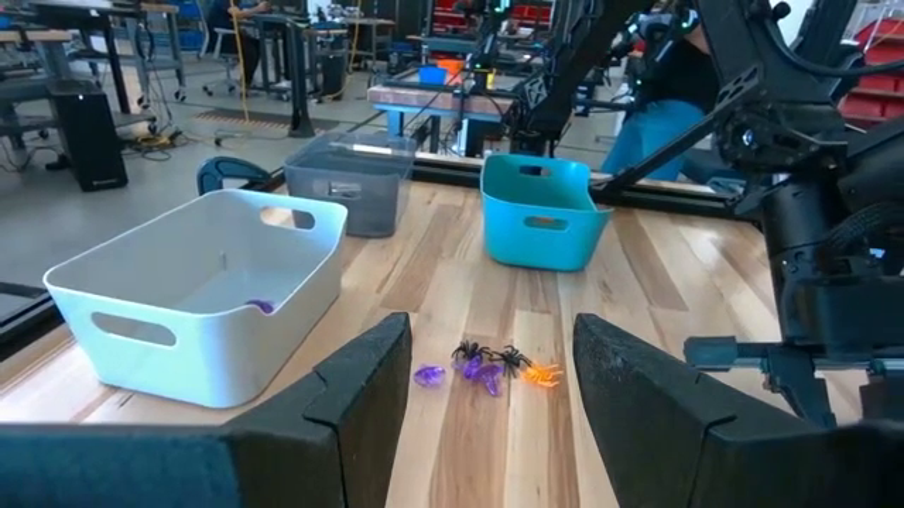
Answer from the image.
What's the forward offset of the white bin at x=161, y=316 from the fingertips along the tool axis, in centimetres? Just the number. 13.9
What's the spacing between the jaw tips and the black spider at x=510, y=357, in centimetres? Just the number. 27.2
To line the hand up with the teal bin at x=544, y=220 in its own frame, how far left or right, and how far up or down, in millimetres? 86 to the right; 77 down
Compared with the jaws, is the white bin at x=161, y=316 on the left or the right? left
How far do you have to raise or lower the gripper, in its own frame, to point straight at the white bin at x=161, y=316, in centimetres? 6.7 down
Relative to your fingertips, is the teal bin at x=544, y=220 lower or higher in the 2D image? higher
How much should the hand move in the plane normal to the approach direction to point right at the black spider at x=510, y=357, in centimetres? 3.4 to the right; 14.8 down
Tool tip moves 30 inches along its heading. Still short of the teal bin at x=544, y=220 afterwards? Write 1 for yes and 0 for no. 0
